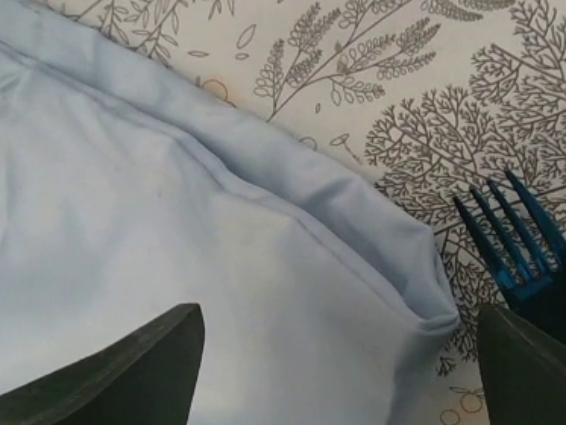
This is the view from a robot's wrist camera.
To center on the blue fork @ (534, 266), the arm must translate right.
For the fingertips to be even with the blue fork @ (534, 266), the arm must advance 1 inch.
